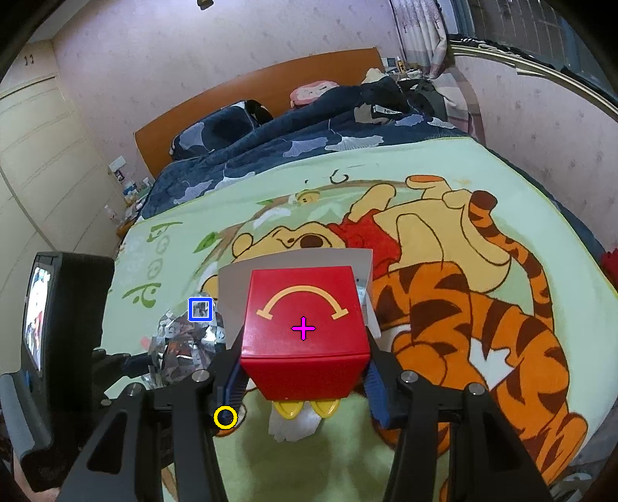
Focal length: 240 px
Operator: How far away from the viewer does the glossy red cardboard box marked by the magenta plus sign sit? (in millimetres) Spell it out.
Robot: Ninety-three millimetres
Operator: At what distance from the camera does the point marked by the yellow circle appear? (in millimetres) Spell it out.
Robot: Sixty-four millimetres
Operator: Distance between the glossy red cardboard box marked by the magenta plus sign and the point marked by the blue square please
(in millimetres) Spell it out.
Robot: One hundred eighteen millimetres
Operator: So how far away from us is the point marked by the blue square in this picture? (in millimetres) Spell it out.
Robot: One hundred seventy-six millimetres
